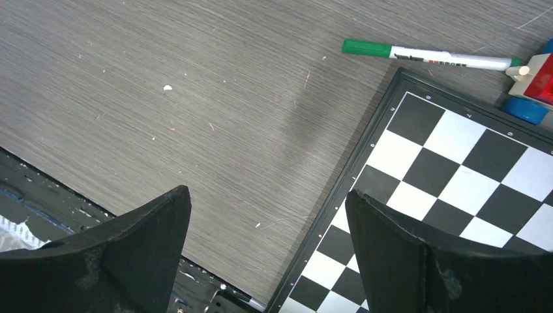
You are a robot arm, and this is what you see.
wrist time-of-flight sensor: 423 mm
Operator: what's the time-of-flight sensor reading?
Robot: it reads 423 mm.
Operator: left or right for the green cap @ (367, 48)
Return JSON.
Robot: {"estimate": "right"}
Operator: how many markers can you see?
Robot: there's just one marker.
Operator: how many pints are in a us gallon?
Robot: 8 pints
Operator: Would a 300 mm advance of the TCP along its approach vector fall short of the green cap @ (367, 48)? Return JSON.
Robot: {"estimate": false}
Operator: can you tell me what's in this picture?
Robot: two black gripper fingers are over a grey wood-grain surface with a black and white checkered board, a green and white marker, and part of a red, white and blue object at the right edge.
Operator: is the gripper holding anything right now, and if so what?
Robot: no, there's nothing between its fingers.
